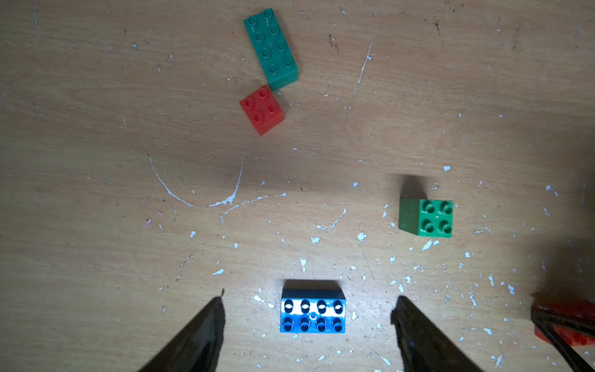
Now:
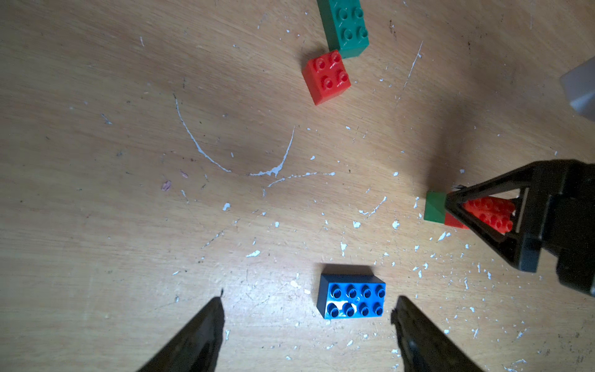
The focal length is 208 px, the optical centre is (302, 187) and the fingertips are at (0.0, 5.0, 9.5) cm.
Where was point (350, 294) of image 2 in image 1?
[303, 310]
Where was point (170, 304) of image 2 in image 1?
[159, 313]
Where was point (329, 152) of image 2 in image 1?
[278, 175]
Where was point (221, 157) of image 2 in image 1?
[185, 195]
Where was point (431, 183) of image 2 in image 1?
[403, 188]
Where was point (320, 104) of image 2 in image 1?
[264, 133]
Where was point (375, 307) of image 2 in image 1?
[334, 323]
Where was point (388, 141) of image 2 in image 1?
[341, 153]
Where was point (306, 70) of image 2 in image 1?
[244, 109]
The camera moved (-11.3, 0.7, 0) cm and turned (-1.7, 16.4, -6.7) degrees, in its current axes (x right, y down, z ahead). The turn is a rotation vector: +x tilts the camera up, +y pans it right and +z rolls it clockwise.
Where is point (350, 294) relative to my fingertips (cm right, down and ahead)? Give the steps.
In image 1: (303, 310)
Lens distortion: small
Without the rotation = (303, 310) rotated by (1.7, -16.4, 6.7) degrees = (228, 303)
Shift in x = 228 - 350 = -122 px
Pixels from centre = 228 - 302 = -74 px
Depth = (focal length · move right - pixels from centre · move ahead) / shift = (208 · (-11.3) - (-74) · 0) / (-122) = (-2350.4 - 0) / (-122) = -2350.4 / (-122) = 19.3 cm
Right of the camera ≈ 4.4 cm
Down from the camera ≈ 9.3 cm
From the fingertips = (right, down, depth) - fingertips = (4.4, 9.3, 19.3) - (0.0, 5.0, 9.5) = (4.4, 4.3, 9.8) cm
Between the fingers? no
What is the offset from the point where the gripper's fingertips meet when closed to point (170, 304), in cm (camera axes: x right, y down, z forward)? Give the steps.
In image 1: (159, 313)
Lens distortion: small
Without the rotation = (159, 313) rotated by (1.7, -16.4, 6.7) degrees = (31, 316)
Shift in x = 31 - 170 = -139 px
Pixels from centre = 31 - 302 = -271 px
Depth = (focal length · move right - pixels from centre · move ahead) / shift = (208 · (-11.3) - (-271) · 0) / (-139) = (-2350.4 - 0) / (-139) = -2350.4 / (-139) = 16.9 cm
Right of the camera ≈ -10.8 cm
Down from the camera ≈ 8.9 cm
From the fingertips = (right, down, depth) - fingertips = (-10.8, 8.9, 16.9) - (0.0, 5.0, 9.5) = (-10.8, 3.9, 7.4) cm
Between the fingers? no
